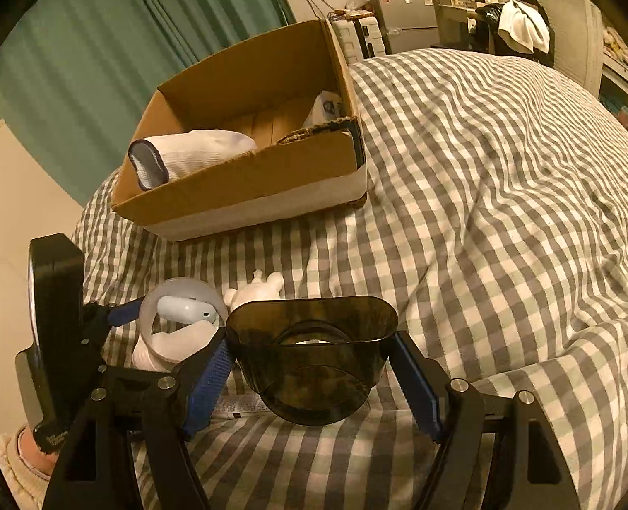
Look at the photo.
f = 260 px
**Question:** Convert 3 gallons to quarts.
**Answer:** 12 quarts

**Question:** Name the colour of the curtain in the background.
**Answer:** The curtain is a muted teal green.

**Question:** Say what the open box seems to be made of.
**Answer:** The open box seems to be made of cardboard.

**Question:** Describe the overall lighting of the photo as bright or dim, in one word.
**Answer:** Dim

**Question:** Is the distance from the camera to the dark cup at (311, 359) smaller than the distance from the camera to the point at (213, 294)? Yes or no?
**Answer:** Yes.

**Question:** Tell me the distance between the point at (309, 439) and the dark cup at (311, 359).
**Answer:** 2.1 inches.

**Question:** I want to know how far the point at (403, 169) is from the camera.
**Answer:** 8.0 inches.

